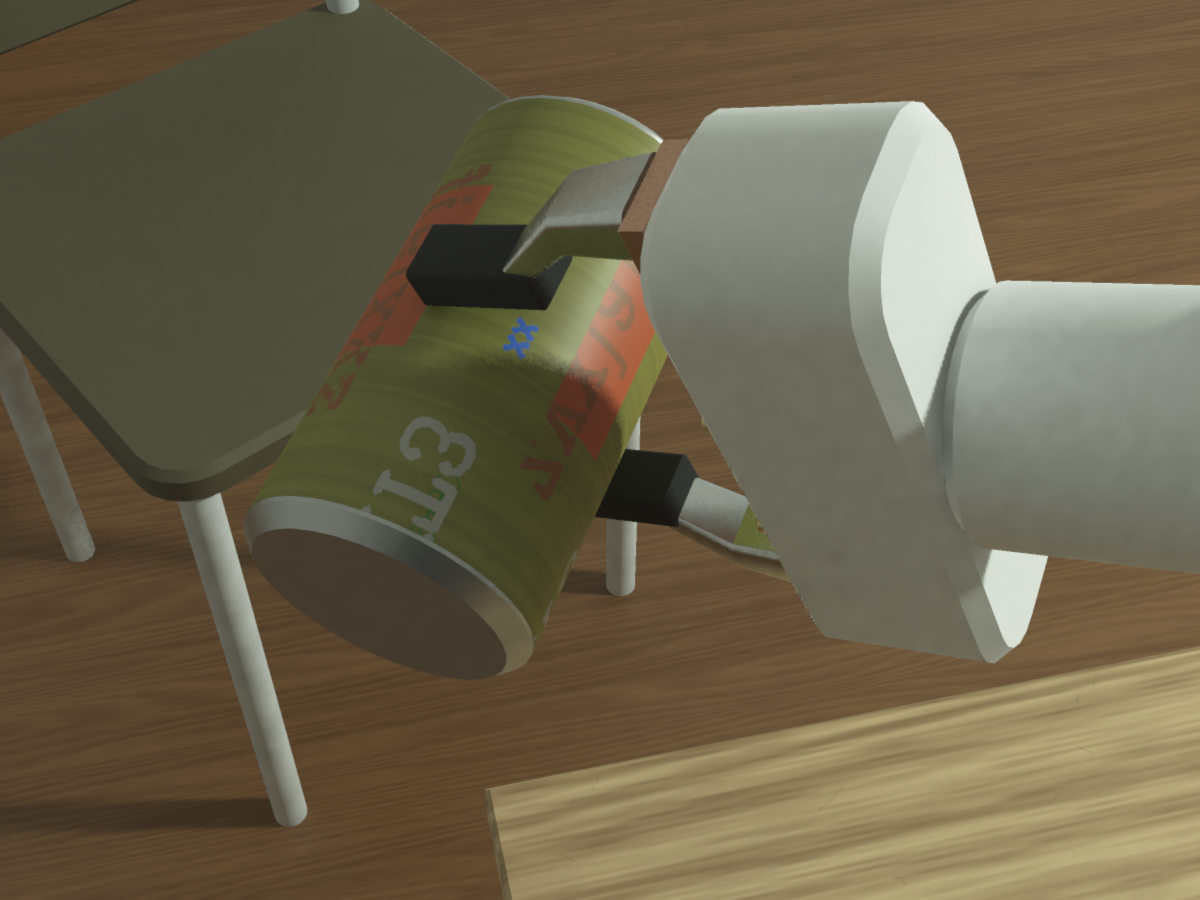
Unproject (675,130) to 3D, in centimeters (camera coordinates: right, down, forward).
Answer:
(9.8, -41.6, 199.7)

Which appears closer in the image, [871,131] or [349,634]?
[871,131]

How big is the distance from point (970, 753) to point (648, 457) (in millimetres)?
338

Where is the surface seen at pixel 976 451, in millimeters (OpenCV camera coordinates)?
(65, 0, 265)

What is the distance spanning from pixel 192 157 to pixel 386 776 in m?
0.555

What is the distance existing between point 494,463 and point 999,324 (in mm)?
100

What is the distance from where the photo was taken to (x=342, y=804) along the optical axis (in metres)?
1.337

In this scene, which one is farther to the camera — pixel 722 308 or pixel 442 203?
pixel 442 203

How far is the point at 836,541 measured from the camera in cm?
29.8

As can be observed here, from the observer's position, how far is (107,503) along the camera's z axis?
1.567 m

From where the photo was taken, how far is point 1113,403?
0.827ft

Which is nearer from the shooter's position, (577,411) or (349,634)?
(577,411)

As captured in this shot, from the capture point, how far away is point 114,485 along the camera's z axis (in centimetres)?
158.3

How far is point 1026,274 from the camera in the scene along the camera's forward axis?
5.934ft

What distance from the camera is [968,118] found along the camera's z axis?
2.017 metres

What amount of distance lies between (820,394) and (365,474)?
0.302 feet

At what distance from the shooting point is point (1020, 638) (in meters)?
0.323
